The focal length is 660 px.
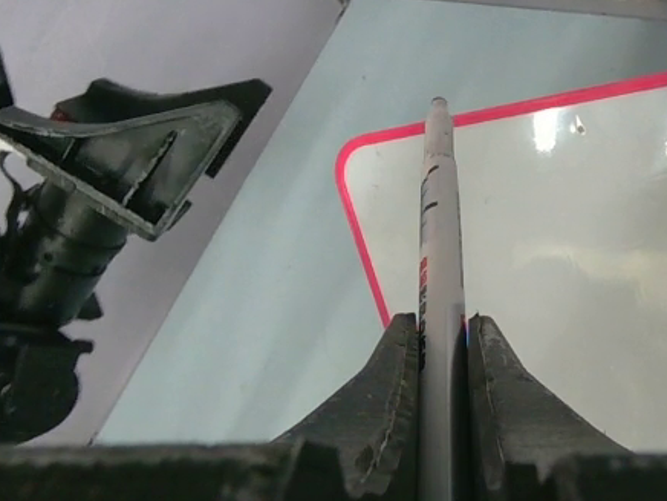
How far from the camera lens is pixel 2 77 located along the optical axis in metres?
0.436

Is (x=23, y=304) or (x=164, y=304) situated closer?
(x=23, y=304)

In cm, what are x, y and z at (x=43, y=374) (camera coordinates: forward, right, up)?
(45.1, -17.9, -7.8)

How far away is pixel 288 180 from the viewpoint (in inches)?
30.36

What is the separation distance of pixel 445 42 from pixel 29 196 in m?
0.452

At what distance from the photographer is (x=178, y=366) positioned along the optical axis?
2.489 ft

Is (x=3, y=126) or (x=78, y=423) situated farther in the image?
(x=78, y=423)

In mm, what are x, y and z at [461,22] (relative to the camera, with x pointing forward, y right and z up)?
(700, 139, 247)

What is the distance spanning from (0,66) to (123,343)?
477 millimetres

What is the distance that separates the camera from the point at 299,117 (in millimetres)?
809

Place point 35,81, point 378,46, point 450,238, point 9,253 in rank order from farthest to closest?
point 378,46
point 35,81
point 9,253
point 450,238

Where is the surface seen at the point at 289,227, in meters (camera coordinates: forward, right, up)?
(0.737, -0.043, 0.025)

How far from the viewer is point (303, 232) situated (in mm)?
720

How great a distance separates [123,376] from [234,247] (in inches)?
8.99

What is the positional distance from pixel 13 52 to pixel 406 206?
0.517m

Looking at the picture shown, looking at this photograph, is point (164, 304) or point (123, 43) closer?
point (123, 43)

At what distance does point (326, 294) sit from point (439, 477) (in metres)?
0.562

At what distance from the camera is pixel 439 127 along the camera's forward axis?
0.178 m

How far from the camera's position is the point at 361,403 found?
3.70 inches

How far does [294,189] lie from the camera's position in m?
0.761

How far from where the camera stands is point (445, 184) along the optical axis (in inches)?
6.43

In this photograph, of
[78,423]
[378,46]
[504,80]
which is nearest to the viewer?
[504,80]

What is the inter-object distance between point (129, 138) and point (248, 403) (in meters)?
0.360
